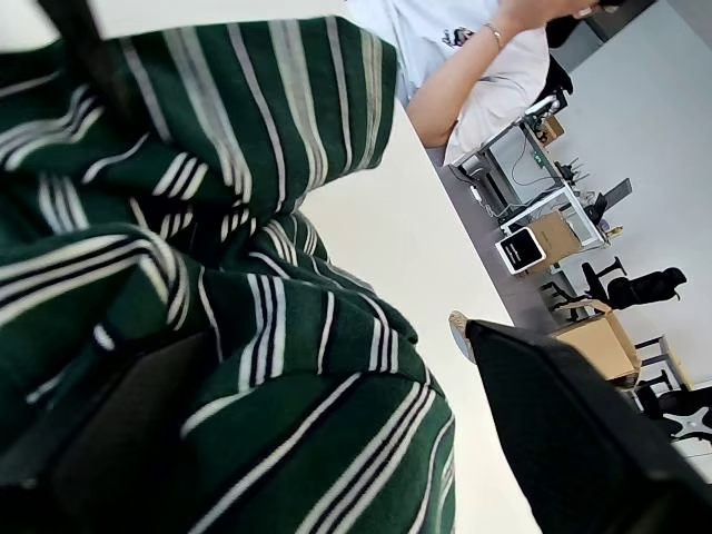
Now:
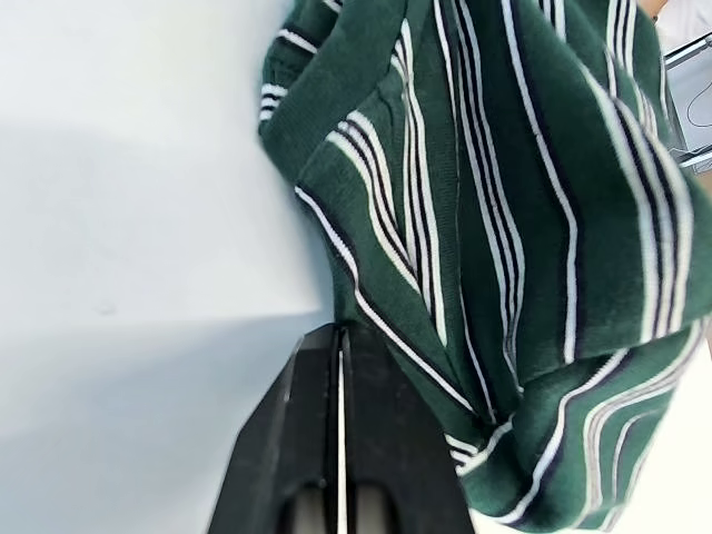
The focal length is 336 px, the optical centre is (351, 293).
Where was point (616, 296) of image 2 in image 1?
moved
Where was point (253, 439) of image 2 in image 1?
on the gripper
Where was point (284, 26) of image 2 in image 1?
out of view
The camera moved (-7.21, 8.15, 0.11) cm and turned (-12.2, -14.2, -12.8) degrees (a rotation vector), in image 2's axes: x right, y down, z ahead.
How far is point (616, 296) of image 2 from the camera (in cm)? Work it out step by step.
Same point in image 1: it moved, so can't triangulate
Depth: about 8.6 cm
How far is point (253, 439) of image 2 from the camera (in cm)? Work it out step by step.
Same point in image 1: it moves with the camera, so can't triangulate
Depth: about 6.0 cm
